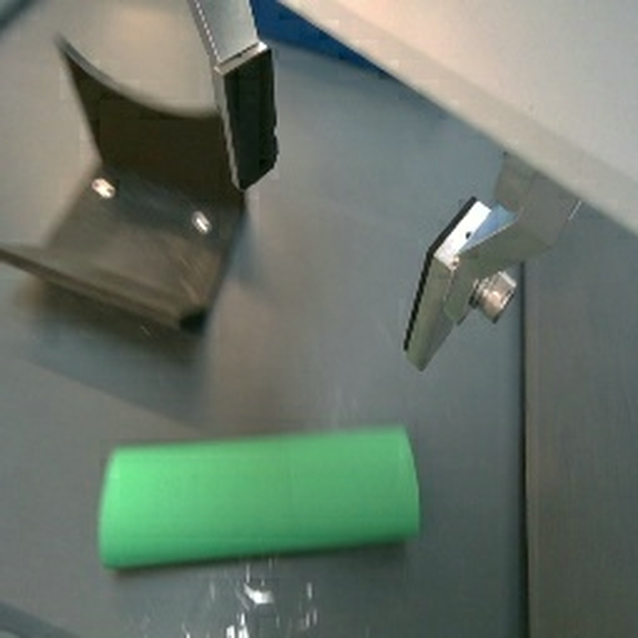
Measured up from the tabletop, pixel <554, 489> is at 1.8 cm.
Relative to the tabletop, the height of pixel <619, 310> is 4.6 cm.
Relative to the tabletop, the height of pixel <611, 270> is 4.5 cm.
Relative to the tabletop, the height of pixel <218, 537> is 2.3 cm.
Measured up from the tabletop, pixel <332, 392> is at 0.0 cm.
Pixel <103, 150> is 1.9 cm above the tabletop.
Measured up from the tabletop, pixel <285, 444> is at 2.5 cm.
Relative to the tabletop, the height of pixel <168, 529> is 2.6 cm.
